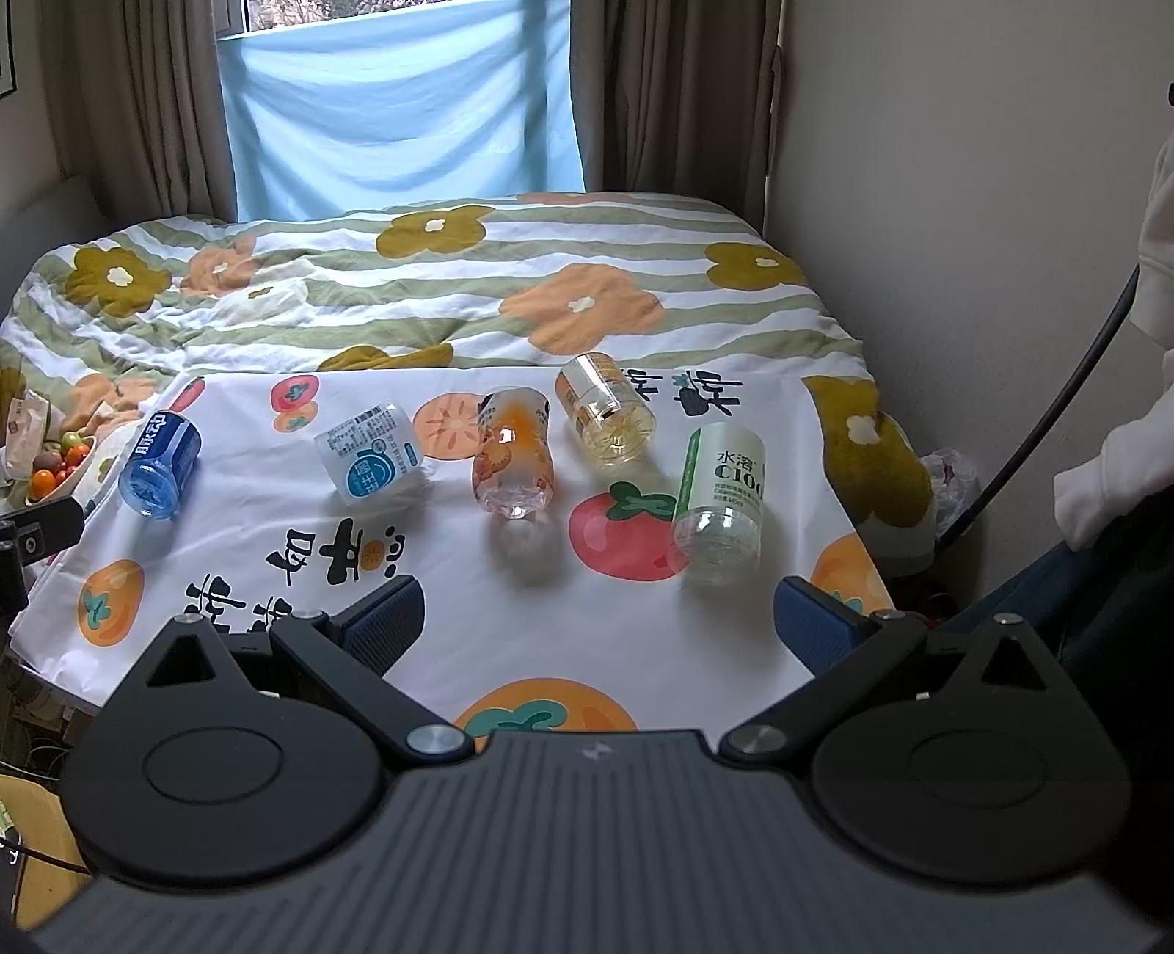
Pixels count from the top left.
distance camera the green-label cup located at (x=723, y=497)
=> 0.353 m
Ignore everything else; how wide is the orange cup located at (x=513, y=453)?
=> 0.053 m
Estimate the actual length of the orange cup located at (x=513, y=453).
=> 0.098 m
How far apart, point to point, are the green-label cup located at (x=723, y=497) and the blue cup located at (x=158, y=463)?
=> 0.470 m
